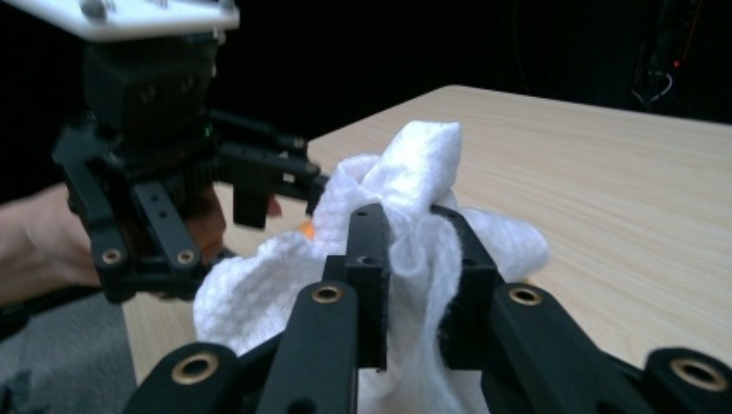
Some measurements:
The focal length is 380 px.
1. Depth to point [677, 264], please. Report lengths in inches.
Maybe 10.3 inches.
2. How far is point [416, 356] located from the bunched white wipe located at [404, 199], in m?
0.037 metres
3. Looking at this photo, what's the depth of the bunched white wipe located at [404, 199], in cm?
Close to 9.5 centimetres.
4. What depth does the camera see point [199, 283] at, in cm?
About 13.3 centimetres from the camera.
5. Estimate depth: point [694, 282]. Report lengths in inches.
9.7 inches or so.
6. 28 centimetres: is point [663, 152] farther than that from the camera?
Yep
